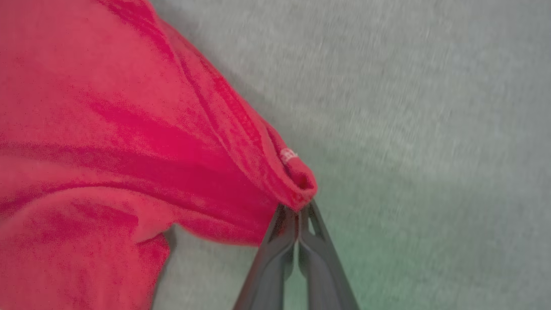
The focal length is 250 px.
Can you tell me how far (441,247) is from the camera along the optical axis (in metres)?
0.133

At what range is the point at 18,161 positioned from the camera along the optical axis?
141 mm

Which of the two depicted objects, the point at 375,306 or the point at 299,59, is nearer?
the point at 375,306

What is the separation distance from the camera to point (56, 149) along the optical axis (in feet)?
0.470

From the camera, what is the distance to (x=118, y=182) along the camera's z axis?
0.140 meters

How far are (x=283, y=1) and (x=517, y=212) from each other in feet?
0.652

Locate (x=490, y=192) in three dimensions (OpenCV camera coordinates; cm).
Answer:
(13.0, 2.3, 14.0)

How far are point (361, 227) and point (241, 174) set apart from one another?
7.2 cm

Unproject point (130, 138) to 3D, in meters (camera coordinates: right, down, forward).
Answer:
(-0.081, -0.009, 0.143)

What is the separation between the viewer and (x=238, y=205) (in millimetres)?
136

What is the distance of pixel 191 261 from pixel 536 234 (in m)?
0.206

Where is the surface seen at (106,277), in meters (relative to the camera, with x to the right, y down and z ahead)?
(-0.092, 0.067, 0.136)

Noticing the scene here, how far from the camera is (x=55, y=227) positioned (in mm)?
137

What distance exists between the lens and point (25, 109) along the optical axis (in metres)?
0.145

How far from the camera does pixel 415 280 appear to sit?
13.0 cm

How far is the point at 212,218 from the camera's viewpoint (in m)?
0.137

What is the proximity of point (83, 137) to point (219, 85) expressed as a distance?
0.271 ft

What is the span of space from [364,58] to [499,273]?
0.151 meters

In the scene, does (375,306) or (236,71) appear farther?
(236,71)

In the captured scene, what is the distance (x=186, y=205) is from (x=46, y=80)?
0.113 meters
